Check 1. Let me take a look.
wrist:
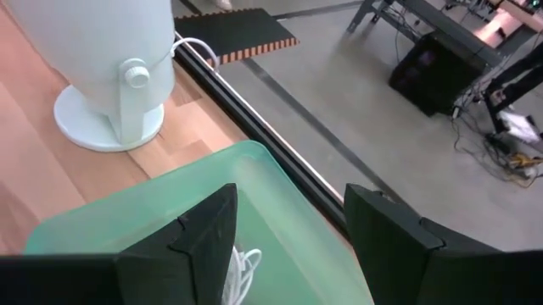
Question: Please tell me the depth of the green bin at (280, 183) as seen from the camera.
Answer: roughly 0.9 ft

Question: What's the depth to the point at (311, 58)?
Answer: roughly 7.6 ft

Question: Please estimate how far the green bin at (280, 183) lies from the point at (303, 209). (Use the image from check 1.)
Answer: roughly 0.1 ft

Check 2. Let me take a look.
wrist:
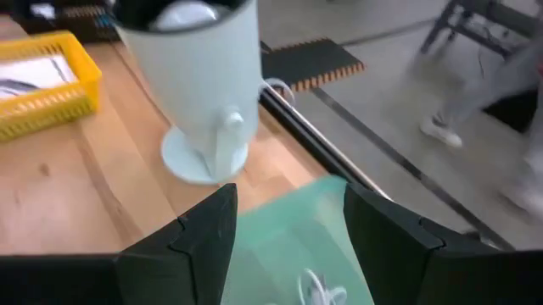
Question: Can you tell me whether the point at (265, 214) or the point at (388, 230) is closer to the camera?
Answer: the point at (388, 230)

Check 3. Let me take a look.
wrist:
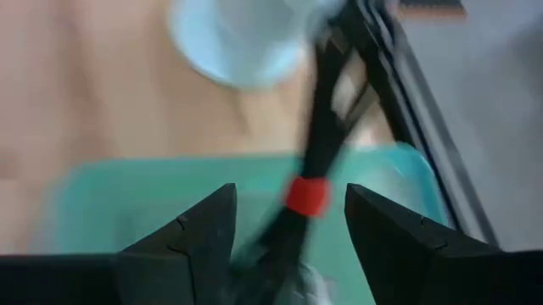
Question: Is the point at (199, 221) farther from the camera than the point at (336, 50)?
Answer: no

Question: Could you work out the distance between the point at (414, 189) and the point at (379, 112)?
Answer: roughly 0.3 ft

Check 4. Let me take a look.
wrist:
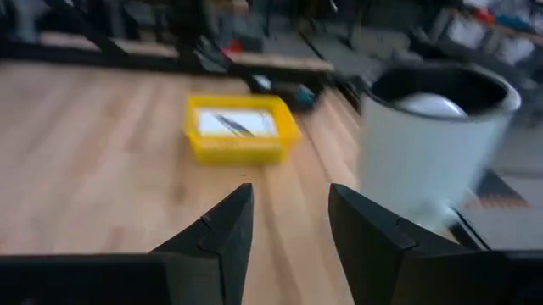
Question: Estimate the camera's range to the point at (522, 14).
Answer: roughly 9.0 ft

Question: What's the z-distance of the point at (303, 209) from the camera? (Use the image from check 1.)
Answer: roughly 0.8 ft

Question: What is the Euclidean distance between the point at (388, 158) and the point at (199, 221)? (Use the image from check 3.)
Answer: roughly 0.4 ft

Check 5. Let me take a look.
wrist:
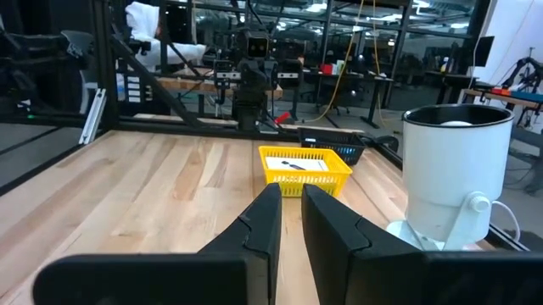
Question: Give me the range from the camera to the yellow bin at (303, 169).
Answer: roughly 1.7 ft

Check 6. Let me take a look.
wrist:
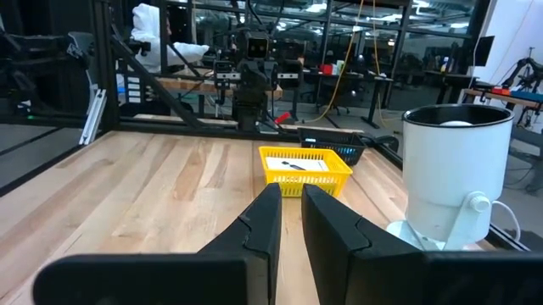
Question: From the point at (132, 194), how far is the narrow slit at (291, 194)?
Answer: roughly 0.9 ft

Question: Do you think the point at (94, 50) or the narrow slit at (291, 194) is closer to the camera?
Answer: the narrow slit at (291, 194)

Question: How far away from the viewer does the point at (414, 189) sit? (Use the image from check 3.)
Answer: roughly 0.5 ft

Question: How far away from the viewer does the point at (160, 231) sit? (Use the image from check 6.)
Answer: roughly 1.2 ft

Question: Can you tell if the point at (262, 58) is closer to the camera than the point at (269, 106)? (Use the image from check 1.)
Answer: no

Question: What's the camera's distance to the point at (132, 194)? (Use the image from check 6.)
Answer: roughly 1.5 ft

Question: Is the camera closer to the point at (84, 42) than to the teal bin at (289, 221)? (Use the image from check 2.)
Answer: no

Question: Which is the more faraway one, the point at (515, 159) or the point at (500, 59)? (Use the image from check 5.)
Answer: the point at (500, 59)

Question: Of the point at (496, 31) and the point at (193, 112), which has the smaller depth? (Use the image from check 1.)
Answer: the point at (193, 112)

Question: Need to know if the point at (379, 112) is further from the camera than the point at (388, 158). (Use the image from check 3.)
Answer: yes

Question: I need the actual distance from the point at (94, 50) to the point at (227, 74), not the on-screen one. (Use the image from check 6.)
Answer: roughly 1.2 ft

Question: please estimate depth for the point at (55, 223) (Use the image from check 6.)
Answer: roughly 1.2 ft

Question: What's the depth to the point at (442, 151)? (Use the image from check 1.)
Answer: roughly 7.2 ft

